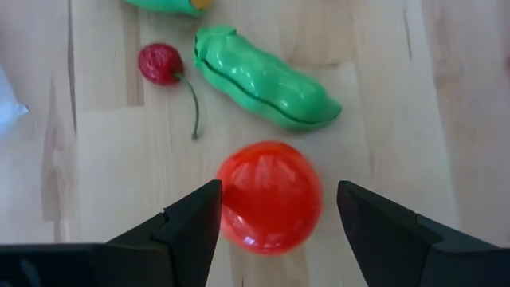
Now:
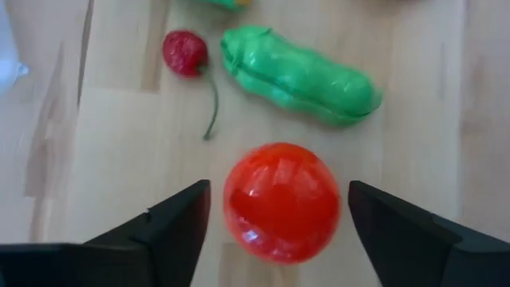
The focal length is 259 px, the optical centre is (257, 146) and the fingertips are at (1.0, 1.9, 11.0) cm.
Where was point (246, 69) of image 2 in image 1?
[214, 69]
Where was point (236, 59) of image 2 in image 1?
[200, 54]
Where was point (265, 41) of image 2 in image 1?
[228, 42]
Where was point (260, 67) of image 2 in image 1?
[226, 68]
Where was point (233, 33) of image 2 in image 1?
[201, 31]
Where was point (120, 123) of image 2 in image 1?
[115, 139]
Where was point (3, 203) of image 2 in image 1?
[27, 231]
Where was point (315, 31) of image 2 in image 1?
[278, 29]
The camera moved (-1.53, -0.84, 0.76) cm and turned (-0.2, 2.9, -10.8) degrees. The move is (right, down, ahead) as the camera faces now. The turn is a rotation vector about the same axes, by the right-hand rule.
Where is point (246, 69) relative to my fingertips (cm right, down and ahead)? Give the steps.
In image 1: (214, 69)
Lens distortion: small
Corrected for the turn = (214, 69) rotated by (0.2, -2.9, 10.8) degrees = (216, 59)
Parallax in x = 216 - 246 = -30 px
Pixels from centre = 216 - 257 = -41 px
Depth = (focal length * move right - pixels from centre * move ahead) / parallax = (259 * (-1.53) - (-41) * 0.76) / (-30) = (-396.27 - (-31.16)) / (-30) = -365.11 / (-30) = 12.2 cm
Right of the camera = (x - centre x) * depth / focal length = (246 - 257) * 12.2 / 259 = -0.5 cm
Down from the camera = (y - centre y) * depth / focal length = (69 - 146) * 12.2 / 259 = -3.6 cm
Offset = (right, down, depth) - fingertips = (-0.5, -3.6, 12.2) - (1.0, 1.9, 11.0) = (-1.5, -5.5, 1.2) cm
Is that point where the fingertips would close? no
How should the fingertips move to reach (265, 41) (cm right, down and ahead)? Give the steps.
In image 1: (228, 42)
Lens distortion: small
Corrected for the turn = (228, 42) rotated by (0.2, -2.9, 10.8) degrees = (235, 36)
Parallax in x = 235 - 265 = -30 px
Pixels from centre = 235 - 257 = -22 px
Depth = (focal length * move right - pixels from centre * move ahead) / parallax = (259 * (-1.53) - (-22) * 0.76) / (-30) = (-396.27 - (-16.72)) / (-30) = -379.55 / (-30) = 12.7 cm
Right of the camera = (x - centre x) * depth / focal length = (265 - 257) * 12.7 / 259 = 0.4 cm
Down from the camera = (y - centre y) * depth / focal length = (41 - 146) * 12.7 / 259 = -5.1 cm
Offset = (right, down, depth) - fingertips = (0.4, -5.1, 12.7) - (1.0, 1.9, 11.0) = (-0.6, -7.0, 1.7) cm
Is that point where the fingertips would close? no
